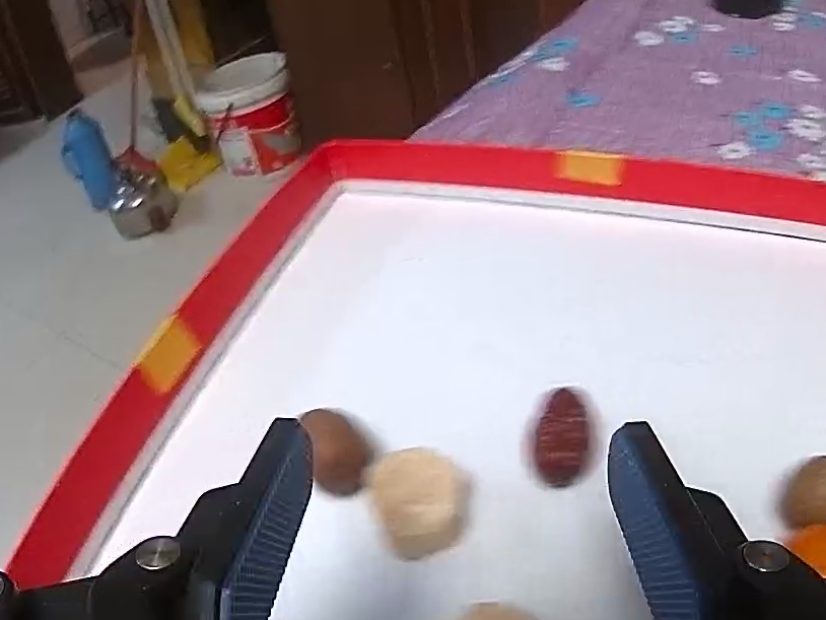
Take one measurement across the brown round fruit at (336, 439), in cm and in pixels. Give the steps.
Actual size ≈ 2.6 cm
Endpoints: (329, 409), (349, 495)
Size in pixels = √((349 - 329)² + (495 - 409)²) = 88 px
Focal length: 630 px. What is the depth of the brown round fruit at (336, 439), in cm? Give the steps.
Depth = focal length · actual size / size in pixels = 630 · 2.6 / 88 = 18.6 cm
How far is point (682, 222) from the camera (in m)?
0.260
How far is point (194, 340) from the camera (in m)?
0.219
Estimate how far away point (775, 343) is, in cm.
20.4
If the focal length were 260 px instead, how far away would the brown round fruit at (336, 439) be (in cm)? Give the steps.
Depth = focal length · actual size / size in pixels = 260 · 2.6 / 88 = 7.7 cm
